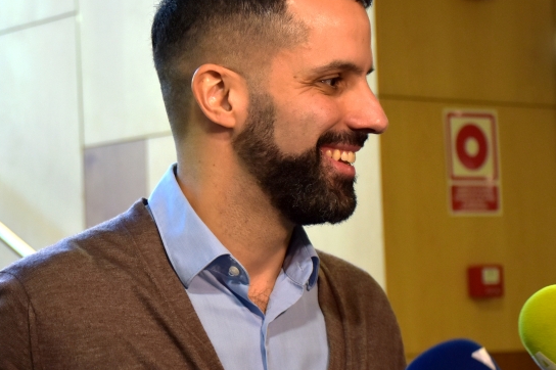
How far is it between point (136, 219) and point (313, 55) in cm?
43

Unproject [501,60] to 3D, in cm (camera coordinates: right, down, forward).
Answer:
(77, -43, 336)

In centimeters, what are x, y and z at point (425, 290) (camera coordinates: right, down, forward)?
(48, 34, 317)

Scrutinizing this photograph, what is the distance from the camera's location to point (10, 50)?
4599 millimetres

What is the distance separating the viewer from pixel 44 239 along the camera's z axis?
439 cm

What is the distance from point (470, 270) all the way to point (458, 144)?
1.38ft

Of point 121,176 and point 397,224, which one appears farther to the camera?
point 121,176

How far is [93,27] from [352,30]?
2.67 meters

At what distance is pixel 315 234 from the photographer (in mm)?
3327

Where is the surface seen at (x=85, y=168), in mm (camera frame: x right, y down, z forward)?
(-838, -73, 4244)

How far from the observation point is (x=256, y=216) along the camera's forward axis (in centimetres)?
176

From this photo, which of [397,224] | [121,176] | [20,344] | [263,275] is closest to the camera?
[20,344]

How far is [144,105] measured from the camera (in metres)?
4.00

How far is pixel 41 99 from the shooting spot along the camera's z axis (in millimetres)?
4434

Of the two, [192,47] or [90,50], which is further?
[90,50]

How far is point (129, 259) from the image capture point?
1.67 meters

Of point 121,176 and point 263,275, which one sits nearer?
point 263,275

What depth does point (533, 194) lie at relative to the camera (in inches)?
134

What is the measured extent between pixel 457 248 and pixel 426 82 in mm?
562

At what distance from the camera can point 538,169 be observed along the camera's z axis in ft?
11.2

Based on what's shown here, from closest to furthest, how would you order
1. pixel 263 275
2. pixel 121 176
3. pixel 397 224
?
1. pixel 263 275
2. pixel 397 224
3. pixel 121 176

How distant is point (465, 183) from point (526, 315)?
1710 mm

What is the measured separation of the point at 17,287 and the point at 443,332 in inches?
75.7
